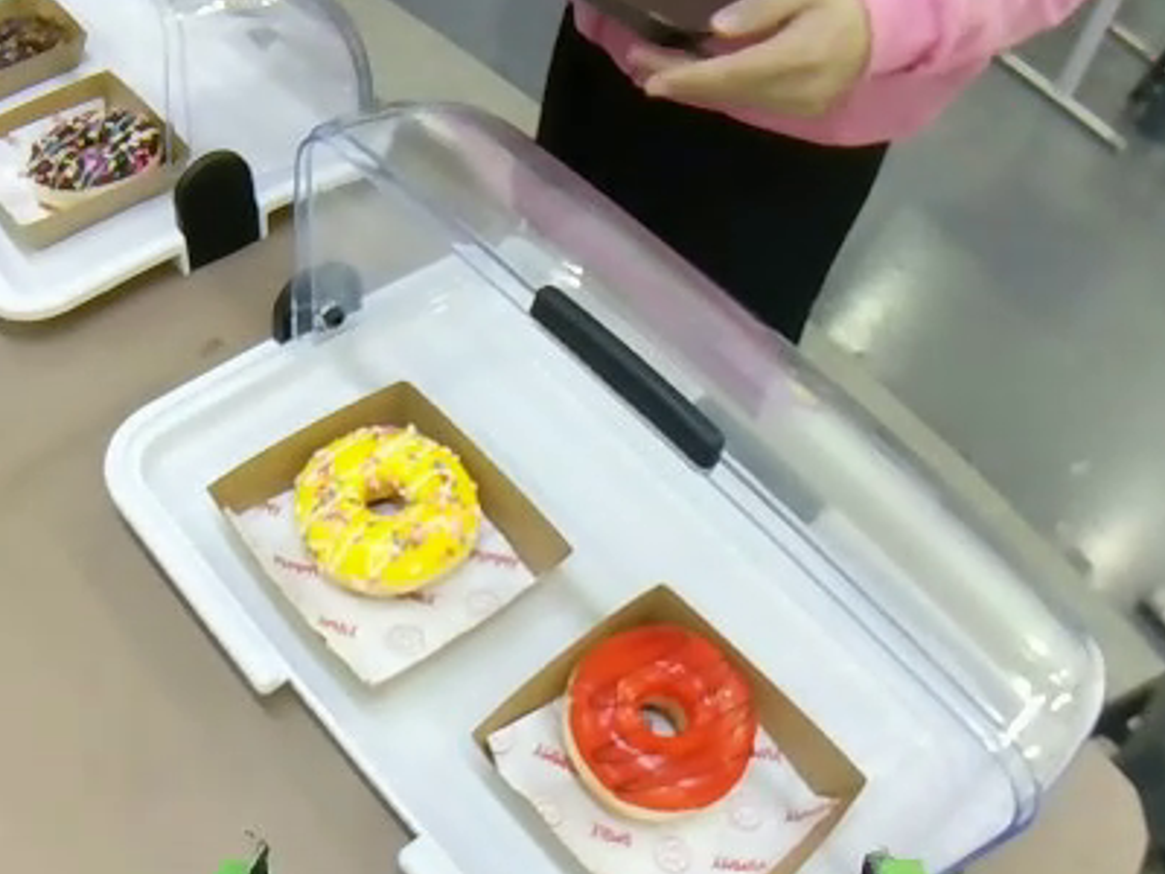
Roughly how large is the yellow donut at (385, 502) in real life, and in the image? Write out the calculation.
True size ≈ 9.0 cm
Opposite edges: (309, 550), (465, 472)
Size in the image = √((465 - 309)² + (550 - 472)²) = 174 px
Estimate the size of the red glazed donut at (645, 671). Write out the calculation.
True size ≈ 9.4 cm
Opposite edges: (662, 624), (662, 820)
Size in the image = 820 - 624 = 196 px
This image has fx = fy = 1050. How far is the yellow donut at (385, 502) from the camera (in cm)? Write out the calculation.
Distance from the camera = focal length · true size / size in the image = 1050 · 9.0 / 174 = 54.3 cm
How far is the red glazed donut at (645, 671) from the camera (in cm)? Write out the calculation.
Distance from the camera = focal length · true size / size in the image = 1050 · 9.4 / 196 = 50.4 cm
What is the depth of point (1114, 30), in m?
3.253
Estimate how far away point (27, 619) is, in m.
0.495
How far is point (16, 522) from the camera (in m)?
0.522
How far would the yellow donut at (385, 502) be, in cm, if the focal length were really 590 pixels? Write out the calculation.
Distance from the camera = focal length · true size / size in the image = 590 · 9.0 / 174 = 30.5 cm
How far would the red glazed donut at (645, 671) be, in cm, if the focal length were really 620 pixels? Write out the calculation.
Distance from the camera = focal length · true size / size in the image = 620 · 9.4 / 196 = 29.7 cm
